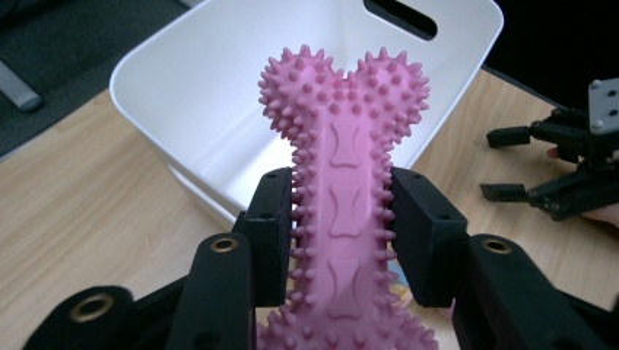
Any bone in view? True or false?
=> True.
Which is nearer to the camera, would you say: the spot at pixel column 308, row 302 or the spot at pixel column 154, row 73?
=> The spot at pixel column 308, row 302.
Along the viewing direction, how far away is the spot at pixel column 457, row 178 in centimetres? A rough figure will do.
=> 35 centimeters.
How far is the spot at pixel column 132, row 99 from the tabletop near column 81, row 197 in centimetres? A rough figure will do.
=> 16 centimeters.
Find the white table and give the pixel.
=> No white table in view, so I can't say.
